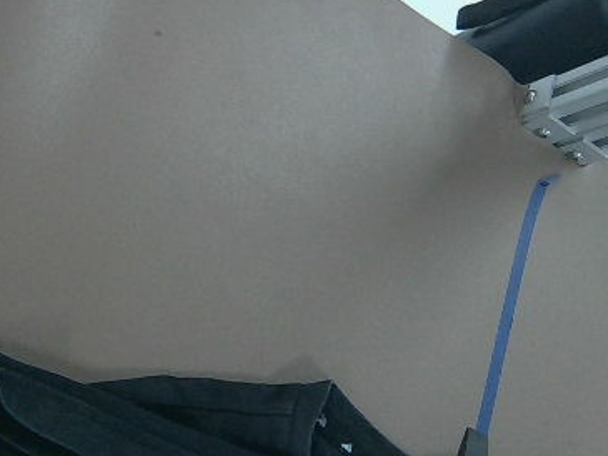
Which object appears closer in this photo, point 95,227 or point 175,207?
point 95,227

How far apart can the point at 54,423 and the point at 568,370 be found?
0.342 m

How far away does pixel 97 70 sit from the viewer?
388 millimetres

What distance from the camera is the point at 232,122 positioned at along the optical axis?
426 millimetres

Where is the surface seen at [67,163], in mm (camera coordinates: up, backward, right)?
(31, -370, -116)

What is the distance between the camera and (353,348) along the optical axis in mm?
442

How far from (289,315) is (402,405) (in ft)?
0.292

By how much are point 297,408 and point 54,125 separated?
0.189 meters

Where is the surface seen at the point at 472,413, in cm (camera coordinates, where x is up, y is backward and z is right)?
(-11.2, -48.0, 10.0)

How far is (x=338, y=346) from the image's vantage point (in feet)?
1.433

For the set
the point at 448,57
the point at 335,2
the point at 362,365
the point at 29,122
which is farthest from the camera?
the point at 448,57

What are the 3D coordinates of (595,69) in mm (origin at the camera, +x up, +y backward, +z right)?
(100, -507, 181)

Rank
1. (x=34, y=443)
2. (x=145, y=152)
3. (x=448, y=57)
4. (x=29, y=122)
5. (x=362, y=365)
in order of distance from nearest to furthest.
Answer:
(x=34, y=443)
(x=29, y=122)
(x=145, y=152)
(x=362, y=365)
(x=448, y=57)

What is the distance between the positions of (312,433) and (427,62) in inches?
9.87

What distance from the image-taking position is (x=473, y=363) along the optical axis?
1.600 ft

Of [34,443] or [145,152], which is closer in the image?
[34,443]

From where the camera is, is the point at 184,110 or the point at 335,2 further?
the point at 335,2

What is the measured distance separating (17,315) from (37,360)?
0.023 meters

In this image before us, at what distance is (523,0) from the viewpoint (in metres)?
0.544

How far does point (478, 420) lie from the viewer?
482mm

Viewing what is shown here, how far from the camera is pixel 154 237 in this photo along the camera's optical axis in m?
0.388

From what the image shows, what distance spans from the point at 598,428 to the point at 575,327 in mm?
67

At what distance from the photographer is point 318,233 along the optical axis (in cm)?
44.3
